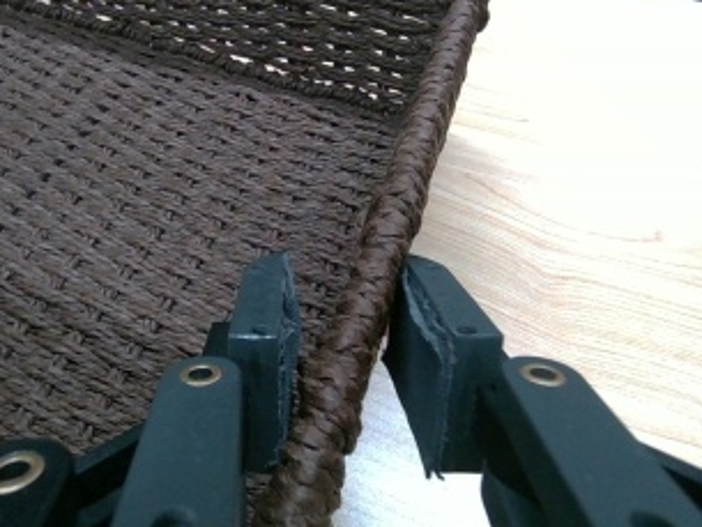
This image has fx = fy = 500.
Say which is nearer to the lens: the surface at (224, 173) or the surface at (63, 321).
It's the surface at (63, 321).
How far does the surface at (493, 226) lie from the point of view of this shot? Give it in inches.
About 10.1 inches from the camera.
Q: distance between the surface at (574, 286) and the surface at (224, 173)? Give it in inches.
Around 6.8 inches.
depth from camera for the surface at (14, 187)
Give it in inches.
I'd say 8.9 inches.
Between the surface at (40, 139) and the surface at (493, 226), what's the distance? Give it in inches.
I get 9.3 inches.
At what distance from the camera does the surface at (235, 189) appear? Give it in inches.
Close to 9.4 inches.
